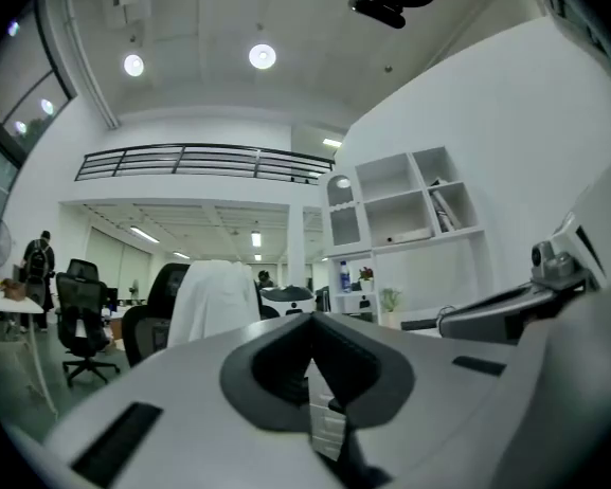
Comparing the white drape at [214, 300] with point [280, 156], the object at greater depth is point [280, 156].
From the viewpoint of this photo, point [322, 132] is 380.1 centimeters away.
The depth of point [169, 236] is 388.0 centimeters.
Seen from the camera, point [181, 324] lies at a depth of 33.3 centimeters.
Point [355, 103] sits 340.0 centimeters from the camera.
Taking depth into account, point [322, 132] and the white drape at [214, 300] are 473.5 centimeters apart.
